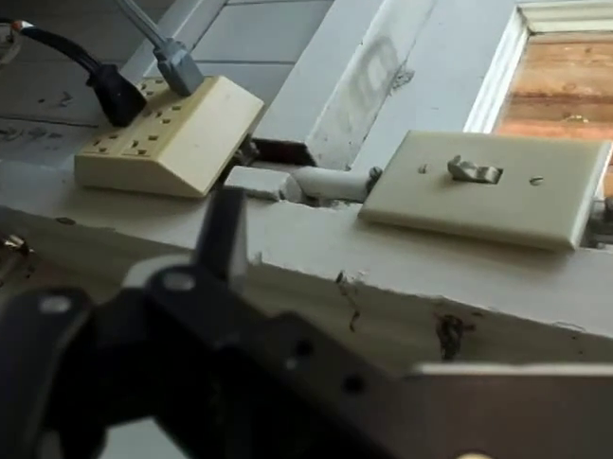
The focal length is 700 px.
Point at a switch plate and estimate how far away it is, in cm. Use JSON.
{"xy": [519, 213], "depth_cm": 31.6}
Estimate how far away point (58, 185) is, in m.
0.506
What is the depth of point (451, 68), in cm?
48.4
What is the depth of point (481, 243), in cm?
32.8
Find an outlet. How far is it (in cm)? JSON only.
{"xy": [162, 156], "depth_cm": 41.8}
